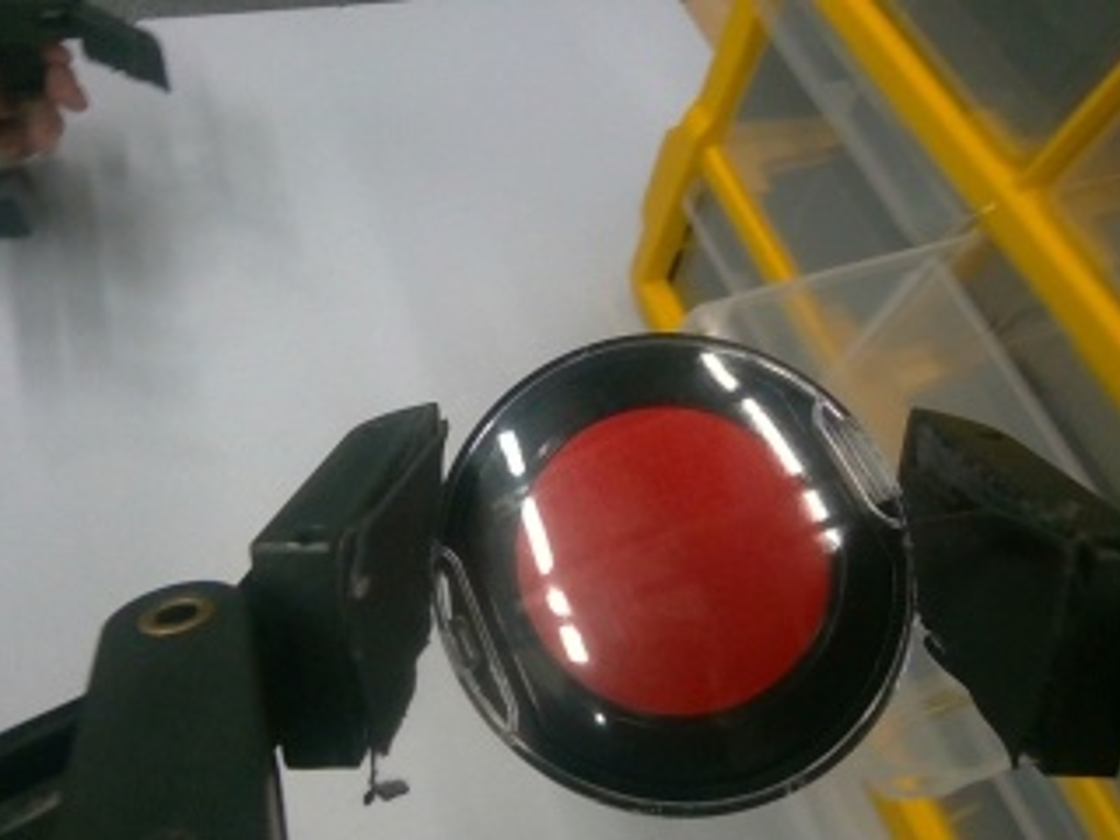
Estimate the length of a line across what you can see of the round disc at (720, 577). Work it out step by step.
Real size ≈ 5.3 cm
Endpoints: (439, 557), (906, 591)
Apparent size = √((906 - 439)² + (591 - 557)²) = 468 px
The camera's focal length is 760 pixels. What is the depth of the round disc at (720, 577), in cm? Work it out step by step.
Distance from the camera = focal length · real size / apparent size = 760 · 5.3 / 468 = 8.6 cm
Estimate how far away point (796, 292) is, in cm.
19.6
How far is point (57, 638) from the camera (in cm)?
30.6
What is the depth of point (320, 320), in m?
0.395
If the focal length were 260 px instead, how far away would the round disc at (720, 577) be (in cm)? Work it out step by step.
Distance from the camera = focal length · real size / apparent size = 260 · 5.3 / 468 = 2.9 cm
